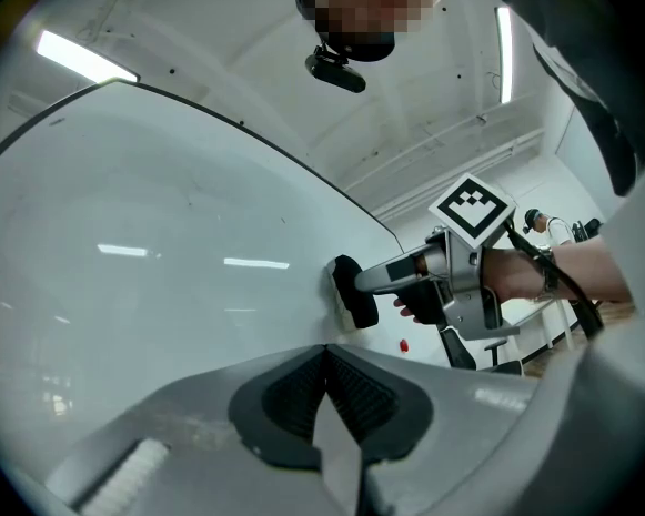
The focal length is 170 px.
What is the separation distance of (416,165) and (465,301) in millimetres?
2960

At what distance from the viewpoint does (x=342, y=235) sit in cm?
38.0

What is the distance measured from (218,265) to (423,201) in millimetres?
2747

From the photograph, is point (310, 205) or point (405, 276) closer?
point (405, 276)

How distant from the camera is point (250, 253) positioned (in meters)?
0.18

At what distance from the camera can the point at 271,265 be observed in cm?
19.0

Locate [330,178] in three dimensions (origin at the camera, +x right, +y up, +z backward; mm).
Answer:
(135, 1345, -2648)

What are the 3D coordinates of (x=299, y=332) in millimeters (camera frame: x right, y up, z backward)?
(-25, -80, -170)

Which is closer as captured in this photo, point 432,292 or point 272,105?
point 432,292

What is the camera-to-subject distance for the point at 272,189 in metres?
0.27

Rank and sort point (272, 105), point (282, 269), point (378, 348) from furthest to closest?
point (272, 105)
point (378, 348)
point (282, 269)

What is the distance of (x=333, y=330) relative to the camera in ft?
0.68

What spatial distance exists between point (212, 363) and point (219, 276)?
0.07 meters

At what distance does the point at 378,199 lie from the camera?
2.49m

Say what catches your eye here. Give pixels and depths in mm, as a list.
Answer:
- eraser (349, 293): 217 mm

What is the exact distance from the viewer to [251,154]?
28.2cm

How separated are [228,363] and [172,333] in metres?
0.05

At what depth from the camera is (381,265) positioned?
0.604 feet
